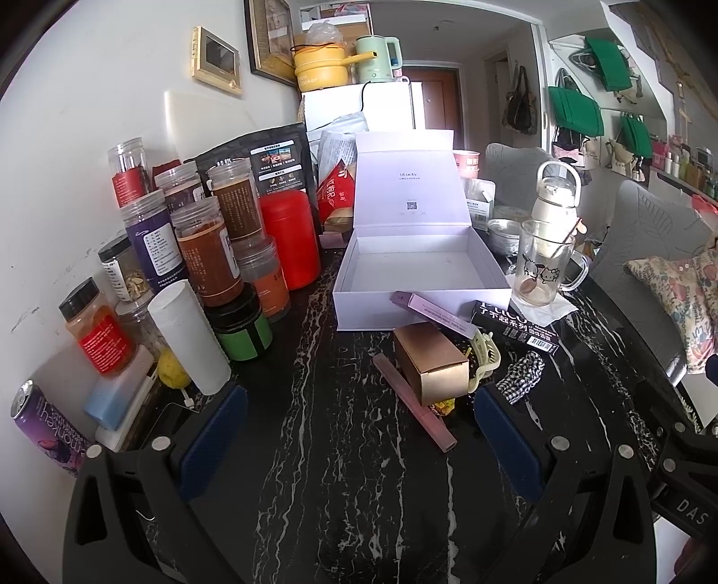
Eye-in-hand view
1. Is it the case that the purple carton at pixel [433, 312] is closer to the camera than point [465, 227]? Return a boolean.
True
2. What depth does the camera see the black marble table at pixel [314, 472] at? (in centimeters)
Approx. 20.5 centimeters
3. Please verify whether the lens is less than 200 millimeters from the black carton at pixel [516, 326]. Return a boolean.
False
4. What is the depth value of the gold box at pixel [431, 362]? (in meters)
Approx. 0.218 meters
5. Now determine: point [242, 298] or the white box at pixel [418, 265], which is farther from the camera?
The white box at pixel [418, 265]
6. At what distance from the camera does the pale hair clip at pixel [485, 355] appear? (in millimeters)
Approx. 256 millimeters
